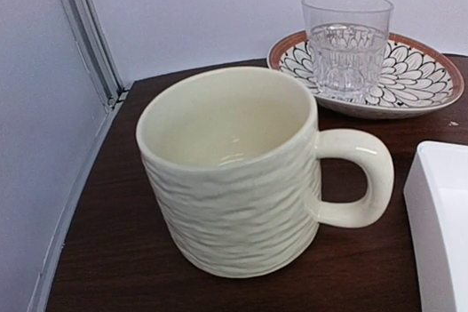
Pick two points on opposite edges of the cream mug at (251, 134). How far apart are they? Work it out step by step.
Physical size ≈ 11.7 cm
Edge pixels: (219, 69), (306, 247)
Size in pixels = sqrt((306 - 219)^2 + (247 - 69)^2) = 198 px
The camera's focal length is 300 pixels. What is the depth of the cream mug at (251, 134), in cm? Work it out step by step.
Distance from the camera = focal length * physical size / size in pixels = 300 * 11.7 / 198 = 17.7 cm
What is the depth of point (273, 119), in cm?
17.4
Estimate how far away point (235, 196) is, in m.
0.12
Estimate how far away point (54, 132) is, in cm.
27.3
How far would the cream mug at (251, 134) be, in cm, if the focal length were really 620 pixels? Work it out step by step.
Distance from the camera = focal length * physical size / size in pixels = 620 * 11.7 / 198 = 36.6 cm
